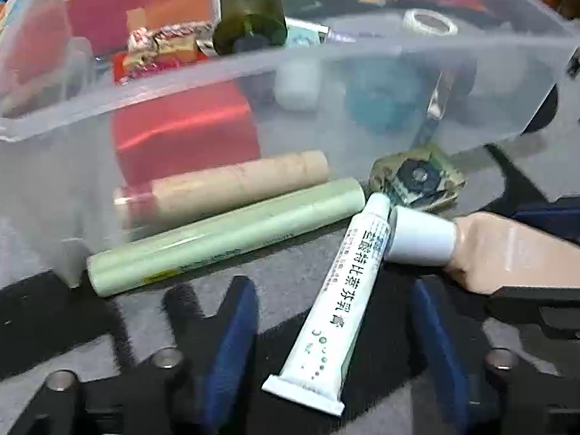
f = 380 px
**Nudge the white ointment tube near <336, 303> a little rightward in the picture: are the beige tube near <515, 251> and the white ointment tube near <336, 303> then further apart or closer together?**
Closer together.

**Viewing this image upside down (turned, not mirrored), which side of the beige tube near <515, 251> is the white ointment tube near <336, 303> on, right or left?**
Right.

